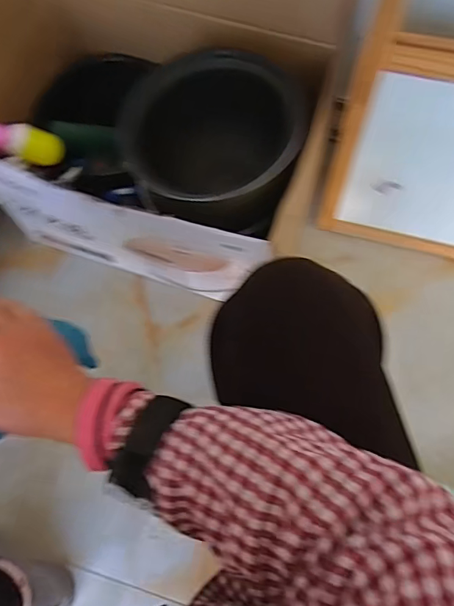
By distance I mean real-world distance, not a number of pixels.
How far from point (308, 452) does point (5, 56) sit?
71.7cm

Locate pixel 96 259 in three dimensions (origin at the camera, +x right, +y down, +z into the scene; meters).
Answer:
(-0.227, -0.076, 0.800)

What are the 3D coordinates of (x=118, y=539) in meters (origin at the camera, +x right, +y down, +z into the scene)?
(-0.160, 0.349, 0.678)

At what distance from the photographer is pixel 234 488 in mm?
256

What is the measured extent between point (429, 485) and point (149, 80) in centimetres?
56.8

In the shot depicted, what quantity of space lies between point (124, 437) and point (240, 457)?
7.8cm

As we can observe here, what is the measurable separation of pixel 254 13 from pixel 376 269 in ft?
1.479

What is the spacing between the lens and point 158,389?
2.473 ft

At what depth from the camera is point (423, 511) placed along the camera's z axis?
0.759ft

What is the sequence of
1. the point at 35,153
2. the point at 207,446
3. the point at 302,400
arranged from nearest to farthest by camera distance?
the point at 207,446, the point at 302,400, the point at 35,153

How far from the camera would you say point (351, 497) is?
9.18 inches

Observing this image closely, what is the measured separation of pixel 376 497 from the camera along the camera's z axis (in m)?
0.236

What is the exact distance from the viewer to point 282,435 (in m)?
0.267

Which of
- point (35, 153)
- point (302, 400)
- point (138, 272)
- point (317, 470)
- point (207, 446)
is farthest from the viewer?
point (138, 272)

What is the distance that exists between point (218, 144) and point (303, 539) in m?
0.570

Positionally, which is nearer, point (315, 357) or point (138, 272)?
point (315, 357)

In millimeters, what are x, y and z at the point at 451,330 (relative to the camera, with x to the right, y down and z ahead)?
(370, 45, 754)

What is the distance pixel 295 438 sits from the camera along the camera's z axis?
0.268 m

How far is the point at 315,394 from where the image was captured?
0.351m

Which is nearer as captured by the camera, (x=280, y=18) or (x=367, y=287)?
(x=280, y=18)

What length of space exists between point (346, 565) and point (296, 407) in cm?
14.4

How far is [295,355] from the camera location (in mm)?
354
